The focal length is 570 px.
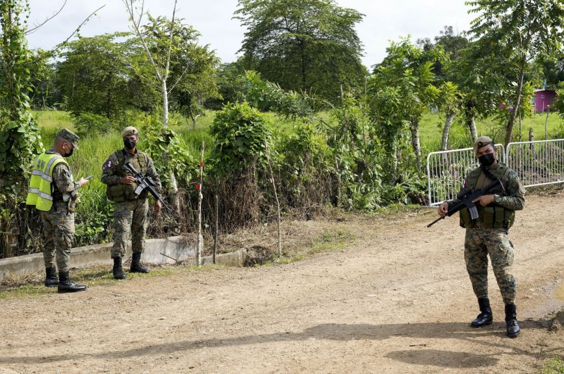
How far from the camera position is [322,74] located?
28.1 m

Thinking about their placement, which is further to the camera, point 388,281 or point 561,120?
point 561,120

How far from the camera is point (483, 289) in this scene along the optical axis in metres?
5.54

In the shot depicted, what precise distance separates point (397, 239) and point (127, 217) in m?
4.73

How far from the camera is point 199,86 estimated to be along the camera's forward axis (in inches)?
792

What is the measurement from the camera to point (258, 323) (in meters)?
5.79

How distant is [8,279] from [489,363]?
6.06 m

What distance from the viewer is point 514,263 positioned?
801cm

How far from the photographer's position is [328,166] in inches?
464

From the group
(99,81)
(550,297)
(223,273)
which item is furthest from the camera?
(99,81)

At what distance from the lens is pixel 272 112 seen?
12977 mm

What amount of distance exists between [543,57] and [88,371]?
44.5 feet

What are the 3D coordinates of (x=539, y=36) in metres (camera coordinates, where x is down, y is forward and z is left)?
(-3.81, 14.29, -6.51)

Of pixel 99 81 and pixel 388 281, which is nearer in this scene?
pixel 388 281

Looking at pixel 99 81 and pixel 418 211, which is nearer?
pixel 418 211

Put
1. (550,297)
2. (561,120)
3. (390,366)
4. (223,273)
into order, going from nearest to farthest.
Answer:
(390,366) < (550,297) < (223,273) < (561,120)

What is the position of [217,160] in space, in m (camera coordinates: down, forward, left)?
(-0.48, 10.40, 1.18)

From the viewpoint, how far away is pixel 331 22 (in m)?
28.8

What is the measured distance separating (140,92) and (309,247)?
13.5 metres

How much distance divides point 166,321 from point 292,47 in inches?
927

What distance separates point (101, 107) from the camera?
20.8 metres

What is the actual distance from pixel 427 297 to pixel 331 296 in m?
1.11

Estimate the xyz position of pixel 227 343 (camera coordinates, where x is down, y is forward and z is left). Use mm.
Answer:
(1443, 5227, 507)
